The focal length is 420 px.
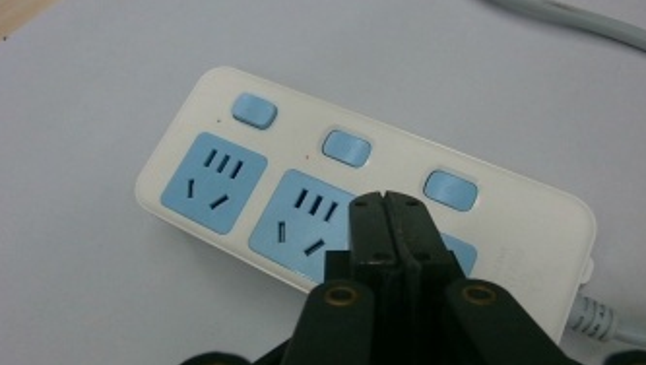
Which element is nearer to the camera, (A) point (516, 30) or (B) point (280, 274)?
(B) point (280, 274)

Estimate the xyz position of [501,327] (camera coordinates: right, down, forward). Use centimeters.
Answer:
(2.7, 2.2, 6.2)

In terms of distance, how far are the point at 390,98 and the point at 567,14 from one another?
0.091 meters

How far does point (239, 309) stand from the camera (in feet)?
0.586

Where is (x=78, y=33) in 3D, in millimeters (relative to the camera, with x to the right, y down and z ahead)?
(-140, -85, 253)

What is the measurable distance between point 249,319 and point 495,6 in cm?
18.9

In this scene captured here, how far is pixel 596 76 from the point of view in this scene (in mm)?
185

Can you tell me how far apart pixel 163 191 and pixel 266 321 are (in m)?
0.067

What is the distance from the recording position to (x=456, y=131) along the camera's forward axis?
18.8 centimetres

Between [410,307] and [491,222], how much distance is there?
3.04 inches

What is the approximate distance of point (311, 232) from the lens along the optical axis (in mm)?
153

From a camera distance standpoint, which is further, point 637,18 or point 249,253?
point 637,18

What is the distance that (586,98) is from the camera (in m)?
0.183

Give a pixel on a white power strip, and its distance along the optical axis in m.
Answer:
(520, 237), 0.138 m

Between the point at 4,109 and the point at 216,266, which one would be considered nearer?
the point at 216,266

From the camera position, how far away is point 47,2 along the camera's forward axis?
29.8 cm

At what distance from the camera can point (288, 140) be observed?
16.8cm

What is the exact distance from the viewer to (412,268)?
3.08 inches
